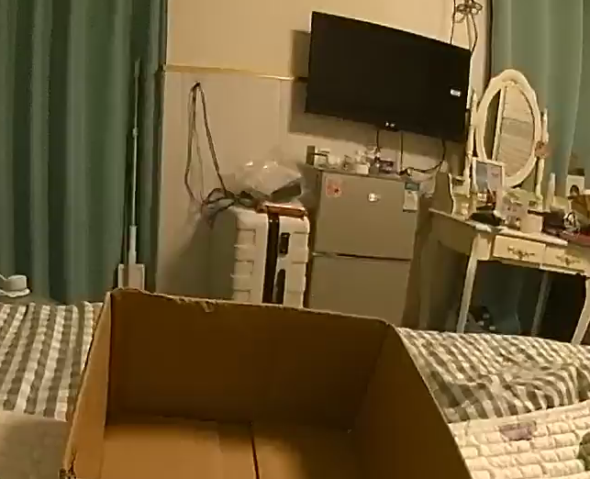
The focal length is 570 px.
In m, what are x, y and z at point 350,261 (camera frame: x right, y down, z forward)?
(0.203, 0.076, 2.050)

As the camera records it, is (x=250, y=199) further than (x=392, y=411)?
Yes

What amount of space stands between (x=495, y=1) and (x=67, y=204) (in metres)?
2.148

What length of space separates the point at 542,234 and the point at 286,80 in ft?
3.933

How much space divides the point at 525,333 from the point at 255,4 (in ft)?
6.234

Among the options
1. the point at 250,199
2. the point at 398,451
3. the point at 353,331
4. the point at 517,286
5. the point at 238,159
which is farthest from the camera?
the point at 517,286

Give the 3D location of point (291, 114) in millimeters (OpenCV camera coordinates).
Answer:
(2, -513, 2284)

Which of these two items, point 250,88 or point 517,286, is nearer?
point 250,88

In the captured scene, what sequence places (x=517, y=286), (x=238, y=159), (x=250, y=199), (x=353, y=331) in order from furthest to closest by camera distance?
(x=517, y=286) > (x=238, y=159) > (x=250, y=199) > (x=353, y=331)

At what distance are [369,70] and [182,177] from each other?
89.3 cm

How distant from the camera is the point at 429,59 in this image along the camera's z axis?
7.620ft

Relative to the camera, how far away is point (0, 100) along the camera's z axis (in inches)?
79.46

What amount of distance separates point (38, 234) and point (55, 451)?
2000 millimetres

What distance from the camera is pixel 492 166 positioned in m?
2.395

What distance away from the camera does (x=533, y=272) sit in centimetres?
255.4

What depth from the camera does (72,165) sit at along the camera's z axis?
6.973 ft

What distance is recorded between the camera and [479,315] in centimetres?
234.0

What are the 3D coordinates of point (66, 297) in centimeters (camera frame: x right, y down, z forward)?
(-94.1, 22.4, 219.8)

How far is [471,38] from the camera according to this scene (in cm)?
242.7

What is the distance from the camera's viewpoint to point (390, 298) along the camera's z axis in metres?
2.135

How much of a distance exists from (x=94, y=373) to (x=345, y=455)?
0.219 m

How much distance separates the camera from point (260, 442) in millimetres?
420

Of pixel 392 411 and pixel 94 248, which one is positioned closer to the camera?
pixel 392 411
